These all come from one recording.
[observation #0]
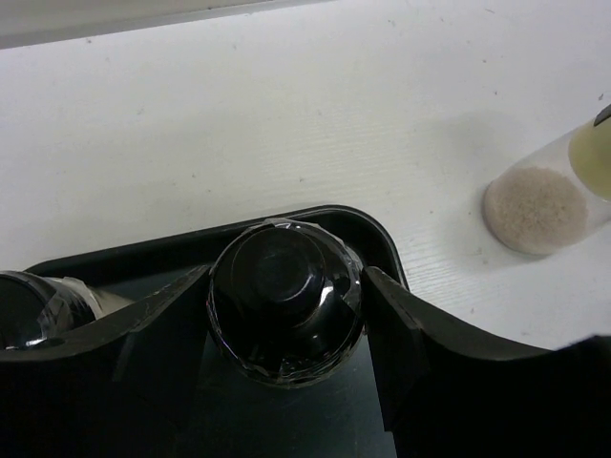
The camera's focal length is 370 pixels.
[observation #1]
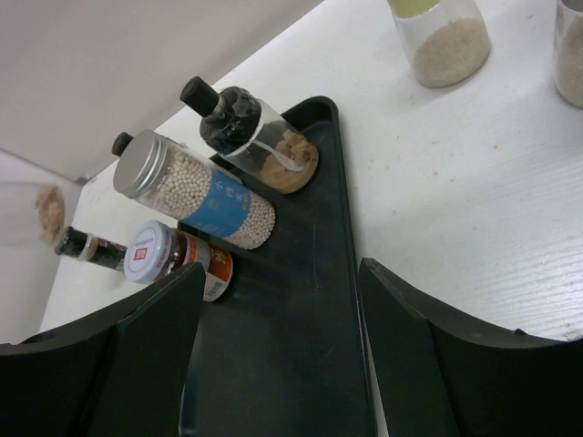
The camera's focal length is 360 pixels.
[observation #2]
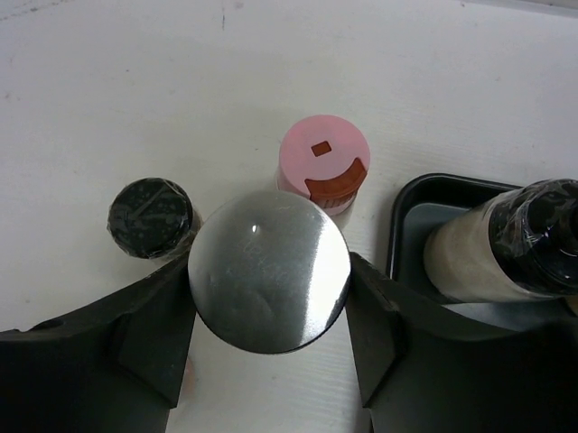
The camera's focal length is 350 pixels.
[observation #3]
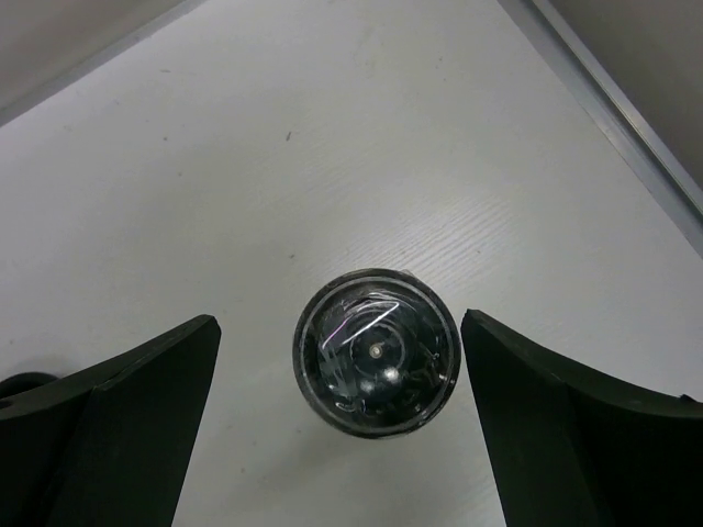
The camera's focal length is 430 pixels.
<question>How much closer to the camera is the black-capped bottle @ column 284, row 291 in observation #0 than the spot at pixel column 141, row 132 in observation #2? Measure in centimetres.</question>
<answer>17.6cm</answer>
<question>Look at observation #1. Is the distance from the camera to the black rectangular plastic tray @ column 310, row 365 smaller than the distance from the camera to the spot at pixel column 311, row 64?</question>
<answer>Yes</answer>
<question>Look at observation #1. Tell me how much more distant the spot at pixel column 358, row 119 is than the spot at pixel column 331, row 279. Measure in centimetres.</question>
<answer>Roughly 5.1cm</answer>
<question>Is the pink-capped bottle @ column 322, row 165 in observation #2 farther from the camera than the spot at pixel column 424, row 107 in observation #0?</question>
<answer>No</answer>
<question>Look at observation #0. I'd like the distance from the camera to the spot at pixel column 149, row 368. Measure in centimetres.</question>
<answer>Roughly 9.1cm</answer>
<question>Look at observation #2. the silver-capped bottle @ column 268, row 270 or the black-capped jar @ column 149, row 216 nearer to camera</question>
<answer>The silver-capped bottle</answer>
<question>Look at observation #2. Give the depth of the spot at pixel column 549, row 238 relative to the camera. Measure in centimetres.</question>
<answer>Roughly 16.3cm</answer>
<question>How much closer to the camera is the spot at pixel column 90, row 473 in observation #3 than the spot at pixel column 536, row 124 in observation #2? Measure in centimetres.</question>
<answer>22.7cm</answer>
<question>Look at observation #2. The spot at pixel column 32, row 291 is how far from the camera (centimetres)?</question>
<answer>Roughly 26.1cm</answer>
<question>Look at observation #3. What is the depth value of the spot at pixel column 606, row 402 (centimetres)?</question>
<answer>Roughly 7.0cm</answer>
